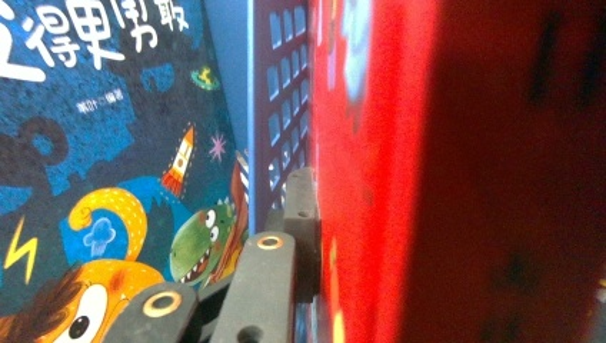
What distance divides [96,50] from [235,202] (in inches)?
5.65

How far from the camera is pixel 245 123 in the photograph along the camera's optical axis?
9.06 inches

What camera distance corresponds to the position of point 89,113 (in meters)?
0.125

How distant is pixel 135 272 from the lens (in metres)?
0.152

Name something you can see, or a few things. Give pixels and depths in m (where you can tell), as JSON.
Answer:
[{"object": "perforated divider", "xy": [282, 92]}, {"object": "blue picture book", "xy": [107, 143], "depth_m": 0.133}]

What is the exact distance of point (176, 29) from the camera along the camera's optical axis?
16.9 centimetres

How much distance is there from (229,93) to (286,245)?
16.5cm

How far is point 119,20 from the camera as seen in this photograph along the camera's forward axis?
0.135 m

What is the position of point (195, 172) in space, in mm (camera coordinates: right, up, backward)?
(-66, 0, -193)

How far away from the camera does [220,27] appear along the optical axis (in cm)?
19.8

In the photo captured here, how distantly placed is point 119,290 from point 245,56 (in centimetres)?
15.4

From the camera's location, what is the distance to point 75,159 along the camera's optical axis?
120 millimetres

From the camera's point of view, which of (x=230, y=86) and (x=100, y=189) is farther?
(x=230, y=86)

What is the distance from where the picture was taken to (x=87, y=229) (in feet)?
0.417

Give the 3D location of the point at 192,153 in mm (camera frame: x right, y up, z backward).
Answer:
(-67, 12, -189)

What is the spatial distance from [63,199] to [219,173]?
109 millimetres

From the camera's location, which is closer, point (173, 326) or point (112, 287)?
point (173, 326)

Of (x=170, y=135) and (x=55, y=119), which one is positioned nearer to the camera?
(x=55, y=119)
